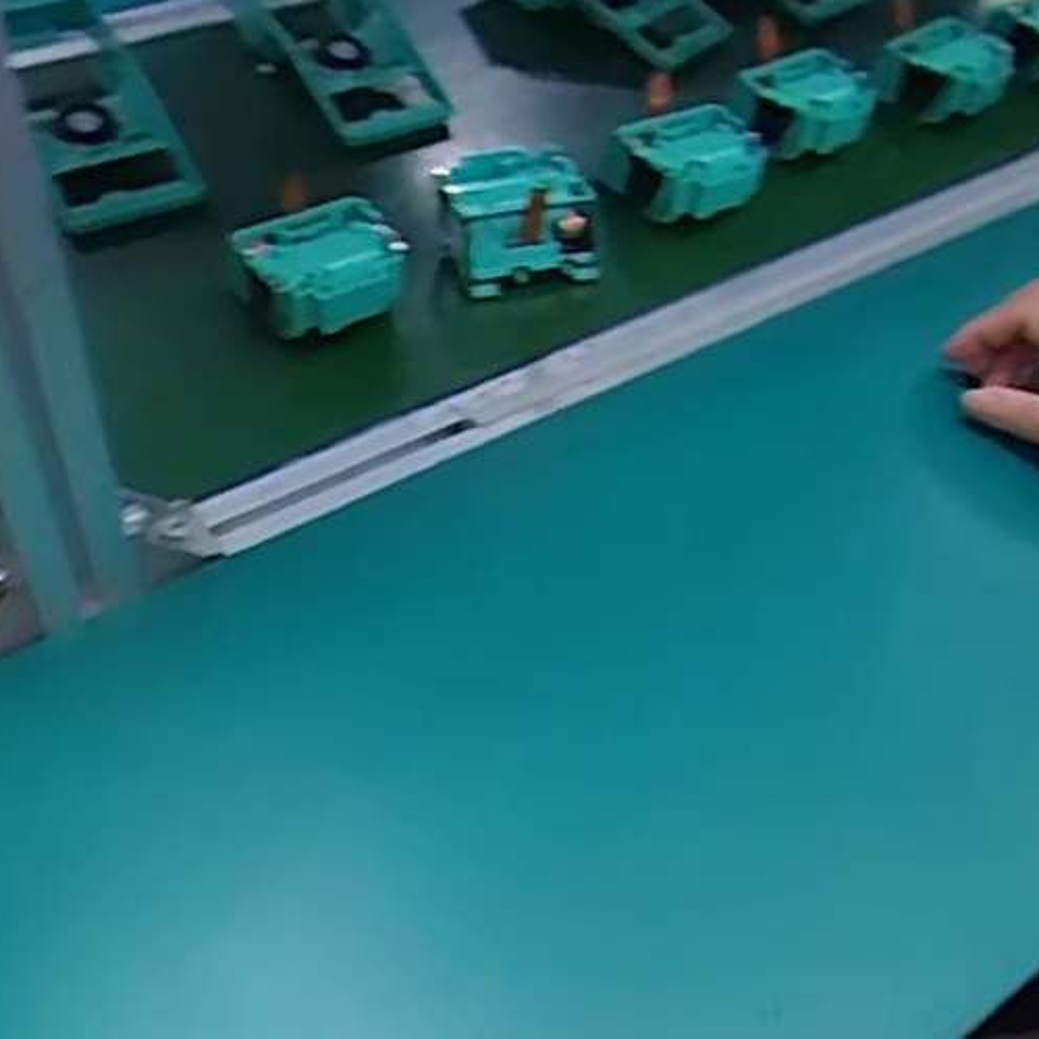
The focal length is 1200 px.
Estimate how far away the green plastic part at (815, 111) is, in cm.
74.7
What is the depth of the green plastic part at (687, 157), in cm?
70.2
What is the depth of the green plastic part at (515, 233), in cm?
67.8
